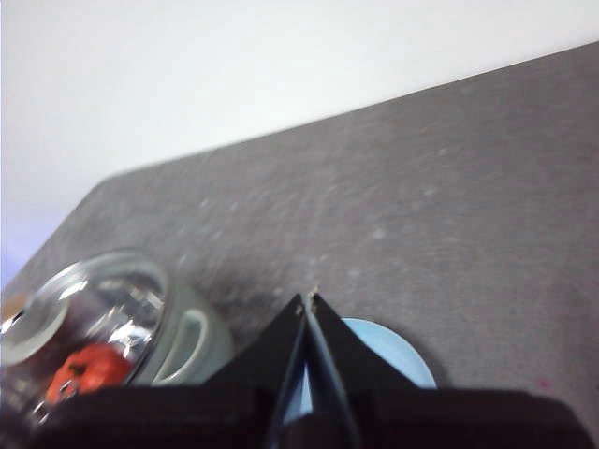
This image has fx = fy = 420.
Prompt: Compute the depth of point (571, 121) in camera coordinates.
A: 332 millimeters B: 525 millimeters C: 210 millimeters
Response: B

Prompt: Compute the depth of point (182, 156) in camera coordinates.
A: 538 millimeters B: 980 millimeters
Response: B

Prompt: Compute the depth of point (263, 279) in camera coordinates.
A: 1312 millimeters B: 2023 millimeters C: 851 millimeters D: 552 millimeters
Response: D

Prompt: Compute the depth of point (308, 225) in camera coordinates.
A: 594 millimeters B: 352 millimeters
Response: A

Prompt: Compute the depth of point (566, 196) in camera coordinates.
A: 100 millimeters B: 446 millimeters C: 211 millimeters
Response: B

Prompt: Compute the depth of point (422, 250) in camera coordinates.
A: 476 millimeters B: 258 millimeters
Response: A

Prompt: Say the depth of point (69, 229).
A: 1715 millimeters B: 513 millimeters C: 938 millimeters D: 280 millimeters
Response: C

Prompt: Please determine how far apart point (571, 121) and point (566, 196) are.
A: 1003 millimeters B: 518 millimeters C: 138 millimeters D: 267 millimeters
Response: C

